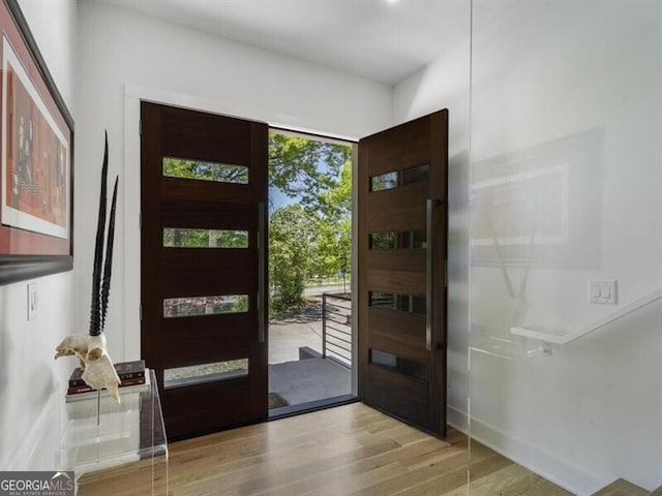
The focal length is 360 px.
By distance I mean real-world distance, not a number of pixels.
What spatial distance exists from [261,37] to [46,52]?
156cm

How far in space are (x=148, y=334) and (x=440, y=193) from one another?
7.13ft

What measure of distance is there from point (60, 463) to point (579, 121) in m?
2.75

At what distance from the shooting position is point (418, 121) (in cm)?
268

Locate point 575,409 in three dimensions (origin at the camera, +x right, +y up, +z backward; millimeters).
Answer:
(1317, -872, -1955)

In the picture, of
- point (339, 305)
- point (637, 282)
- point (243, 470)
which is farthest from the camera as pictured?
point (339, 305)

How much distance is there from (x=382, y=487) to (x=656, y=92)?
237 centimetres

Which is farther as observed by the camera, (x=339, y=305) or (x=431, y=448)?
(x=339, y=305)

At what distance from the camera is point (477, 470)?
212 centimetres

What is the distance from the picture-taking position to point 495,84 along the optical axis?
237cm

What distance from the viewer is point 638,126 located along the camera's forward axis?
1.73 meters

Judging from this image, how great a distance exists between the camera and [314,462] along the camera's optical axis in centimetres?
220

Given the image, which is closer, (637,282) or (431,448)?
(637,282)

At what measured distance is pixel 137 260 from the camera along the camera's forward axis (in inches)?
92.9

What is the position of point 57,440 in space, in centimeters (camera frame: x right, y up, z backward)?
(-103, -73, -137)

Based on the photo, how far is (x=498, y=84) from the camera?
7.74 ft

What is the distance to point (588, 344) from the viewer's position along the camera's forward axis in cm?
190

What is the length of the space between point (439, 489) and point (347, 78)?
304 cm

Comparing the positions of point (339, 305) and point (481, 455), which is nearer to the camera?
point (481, 455)

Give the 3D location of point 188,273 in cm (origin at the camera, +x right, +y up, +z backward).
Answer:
(-98, -17, -251)

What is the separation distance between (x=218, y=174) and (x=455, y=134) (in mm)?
1794

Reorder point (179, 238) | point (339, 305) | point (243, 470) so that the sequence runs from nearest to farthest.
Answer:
point (243, 470)
point (179, 238)
point (339, 305)

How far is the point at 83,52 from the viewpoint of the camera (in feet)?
7.30
